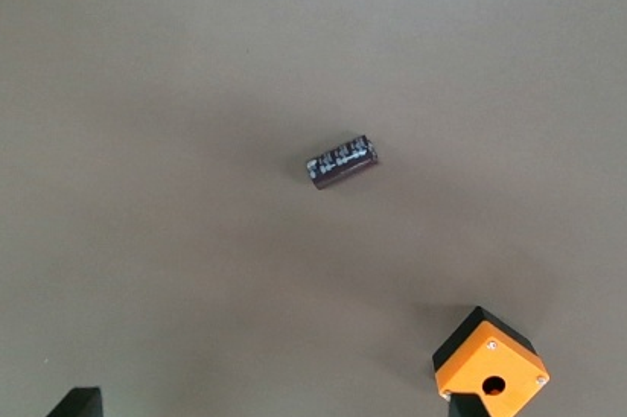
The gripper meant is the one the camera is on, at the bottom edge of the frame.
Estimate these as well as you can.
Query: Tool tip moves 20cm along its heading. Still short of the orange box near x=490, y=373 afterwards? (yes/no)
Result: Yes
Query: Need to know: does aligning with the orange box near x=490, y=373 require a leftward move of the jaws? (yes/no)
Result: No
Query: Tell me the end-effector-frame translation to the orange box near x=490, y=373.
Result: 17.1cm to the right, 15.0cm down, 36.2cm forward
